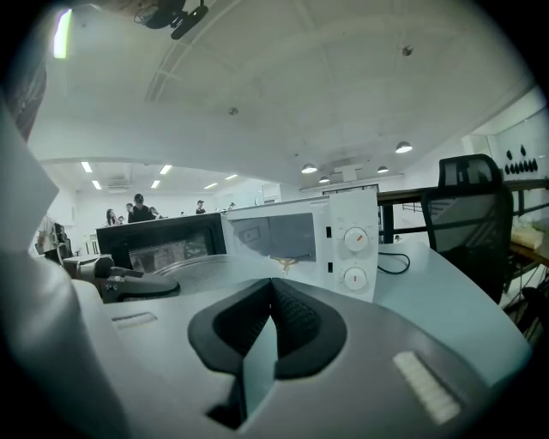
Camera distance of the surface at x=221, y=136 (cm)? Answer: 263.8 centimeters
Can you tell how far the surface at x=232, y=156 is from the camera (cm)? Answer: 312.0 centimeters
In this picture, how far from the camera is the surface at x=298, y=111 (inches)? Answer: 99.6 inches
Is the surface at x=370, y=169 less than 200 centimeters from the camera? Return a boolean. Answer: false
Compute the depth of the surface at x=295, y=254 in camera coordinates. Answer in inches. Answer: 20.6 inches
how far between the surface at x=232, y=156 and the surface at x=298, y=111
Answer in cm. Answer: 195.8 centimeters
